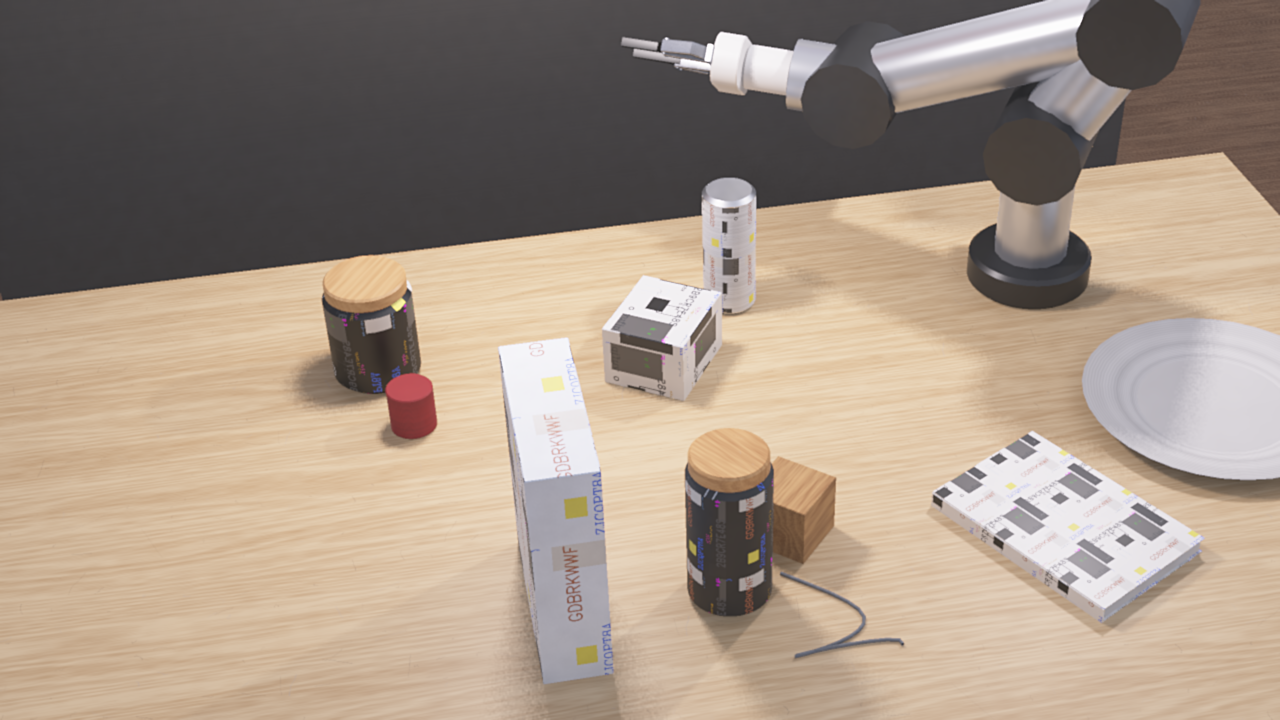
the cube at (801, 509) distance from viewpoint (m): 1.44
the spot at pixel (1081, 501) range from camera (m): 1.50
the cylinder at (411, 406) z-depth (m): 1.60
